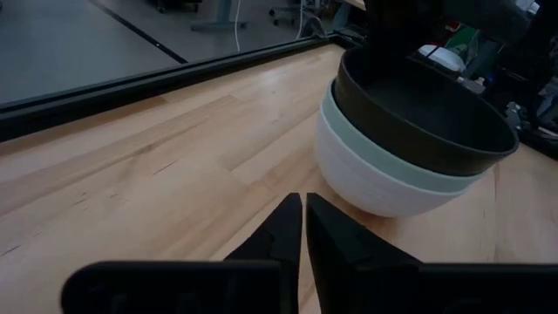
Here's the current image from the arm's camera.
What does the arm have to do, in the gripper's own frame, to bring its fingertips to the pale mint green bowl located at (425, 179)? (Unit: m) 0.089 metres to the right; 0.023 metres down; 0.082 metres forward
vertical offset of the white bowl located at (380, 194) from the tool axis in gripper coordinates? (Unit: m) 0.043 metres down
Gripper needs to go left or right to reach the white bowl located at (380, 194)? right
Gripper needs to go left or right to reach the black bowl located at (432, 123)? right
